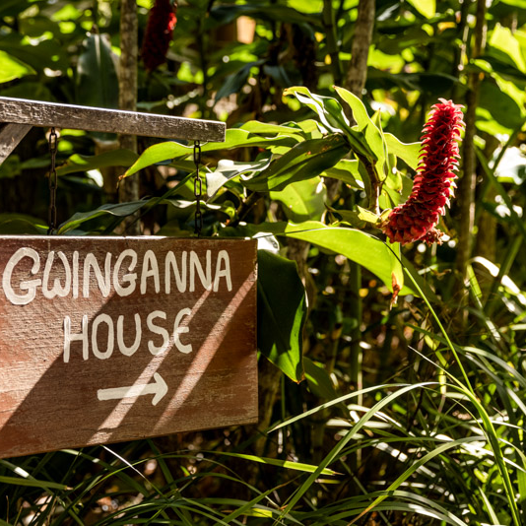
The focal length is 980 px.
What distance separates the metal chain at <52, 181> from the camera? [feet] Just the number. 5.6
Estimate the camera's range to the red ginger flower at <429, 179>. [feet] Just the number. 5.7
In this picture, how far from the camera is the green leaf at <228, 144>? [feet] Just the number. 6.5
